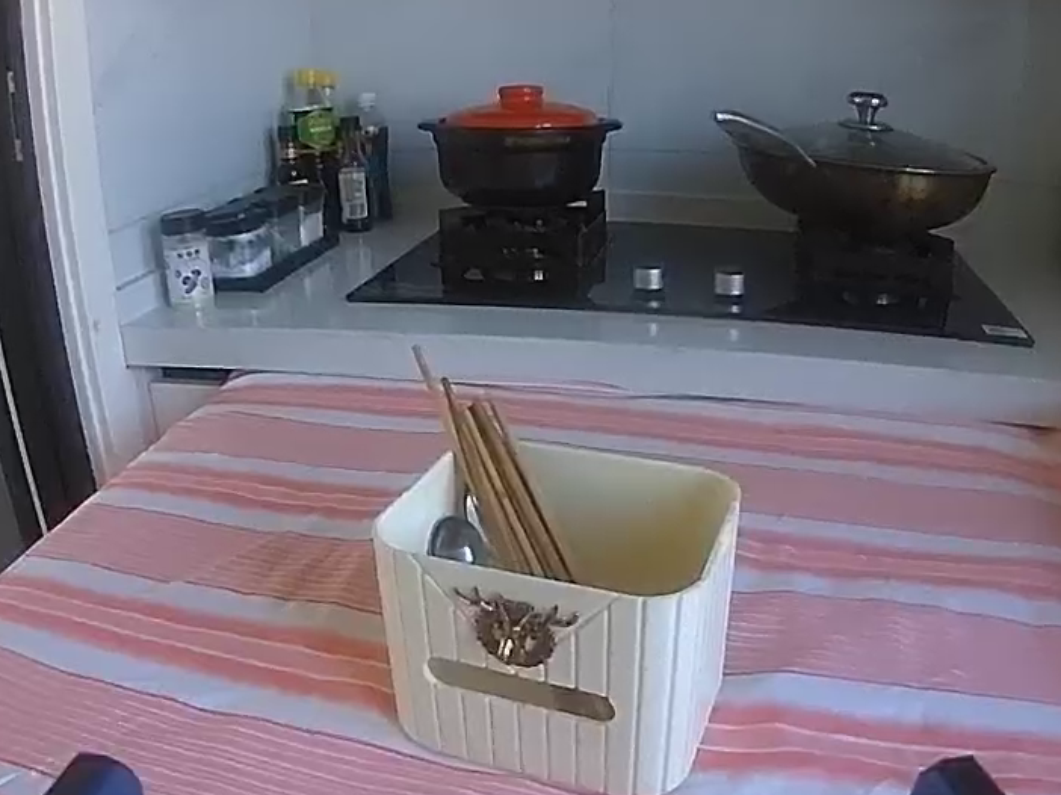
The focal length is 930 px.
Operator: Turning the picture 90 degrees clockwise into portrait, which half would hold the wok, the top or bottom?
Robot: bottom
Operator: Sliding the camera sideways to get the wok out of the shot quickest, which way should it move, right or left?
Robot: left
